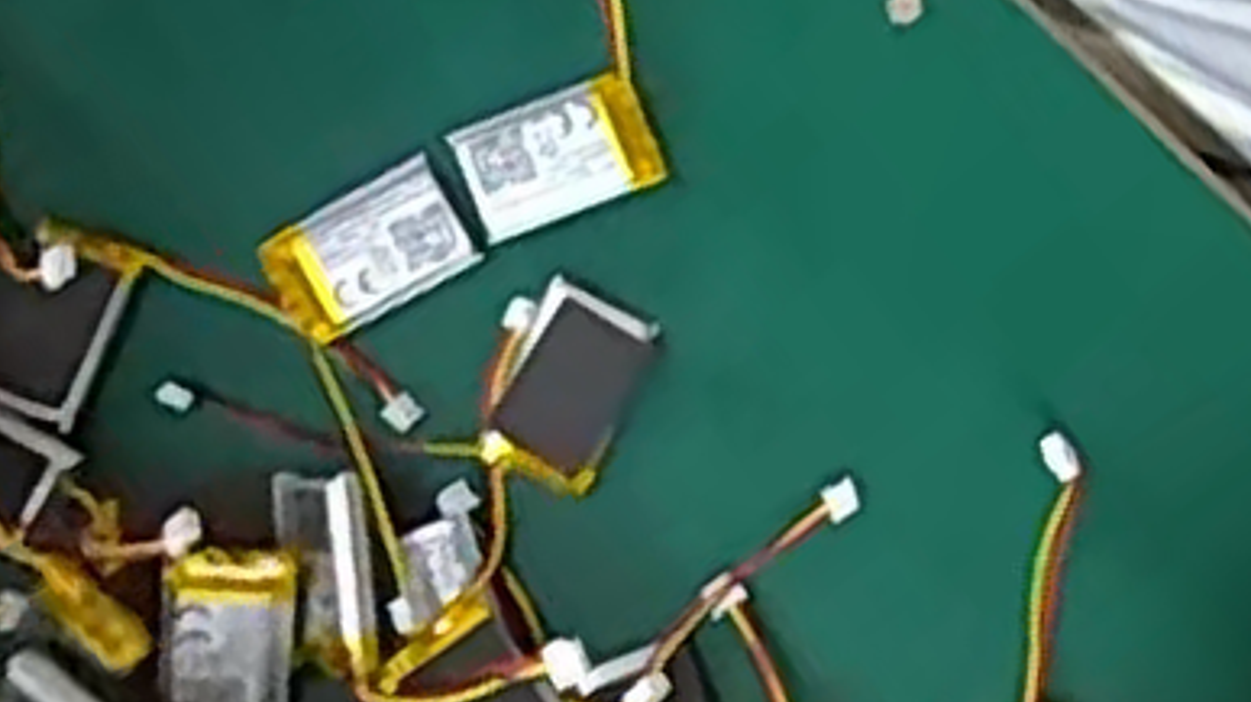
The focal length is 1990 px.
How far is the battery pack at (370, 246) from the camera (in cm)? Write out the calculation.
Edges: (283, 303), (457, 205)
True size ≈ 3.3 cm
Size in pixels = √((457 - 283)² + (303 - 205)²) = 200 px
Distance = focal length · true size / size in pixels = 1990 · 3.3 / 200 = 32.8 cm
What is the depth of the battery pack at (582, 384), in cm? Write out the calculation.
Edges: (601, 295), (512, 472)
True size ≈ 3.2 cm
Size in pixels = √((601 - 512)² + (472 - 295)²) = 198 px
Distance = focal length · true size / size in pixels = 1990 · 3.2 / 198 = 32.2 cm
